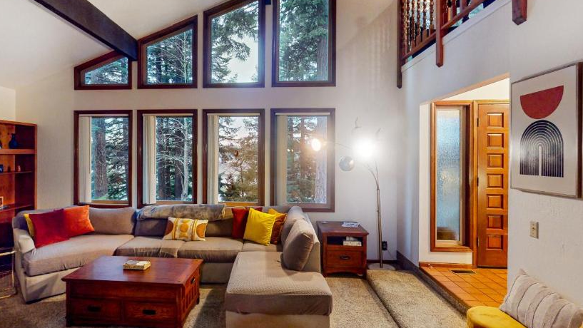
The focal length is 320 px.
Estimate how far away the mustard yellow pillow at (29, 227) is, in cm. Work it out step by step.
Endpoints: (28, 213), (32, 238)
Physical span ≈ 29.6 cm
Apparent span = √((32 - 28)² + (238 - 213)²) = 25 px
Distance from the camera = focal length · physical span / apparent span = 320 · 29.6 / 25 = 378.9 cm
